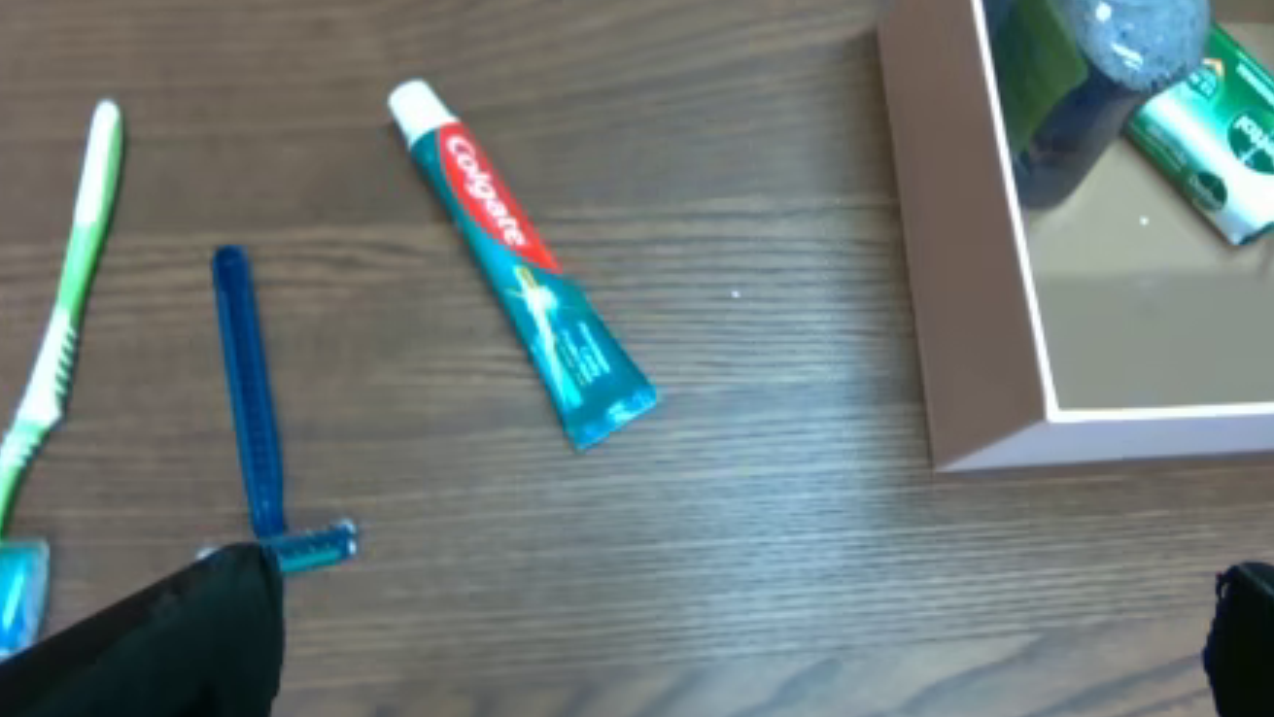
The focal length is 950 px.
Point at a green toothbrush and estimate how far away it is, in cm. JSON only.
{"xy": [39, 412], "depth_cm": 30.5}
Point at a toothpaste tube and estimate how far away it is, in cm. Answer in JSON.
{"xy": [604, 392], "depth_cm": 31.8}
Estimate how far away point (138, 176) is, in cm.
34.0
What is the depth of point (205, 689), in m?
0.08
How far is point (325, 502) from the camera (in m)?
0.31
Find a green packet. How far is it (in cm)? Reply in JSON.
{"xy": [1225, 129], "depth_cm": 35.1}
